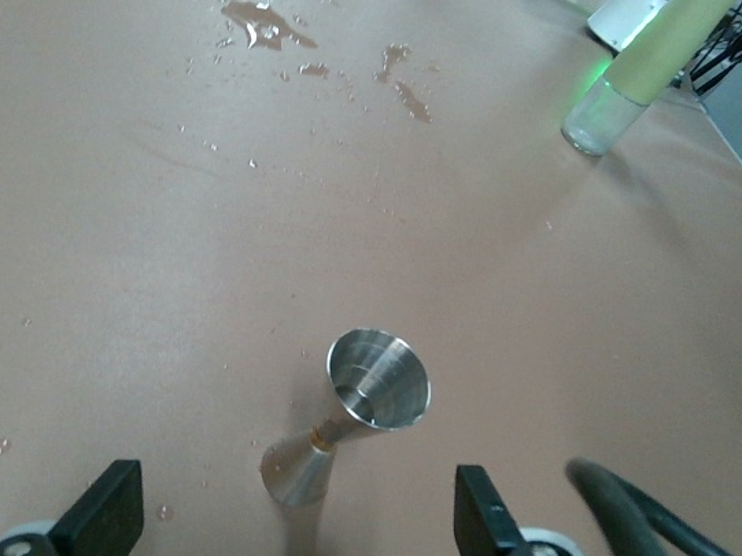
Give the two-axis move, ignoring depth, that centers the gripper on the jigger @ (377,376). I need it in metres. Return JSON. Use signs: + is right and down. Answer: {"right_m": 0.031, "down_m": -0.015}
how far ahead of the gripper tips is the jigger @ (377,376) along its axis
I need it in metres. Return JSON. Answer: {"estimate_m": 0.084}
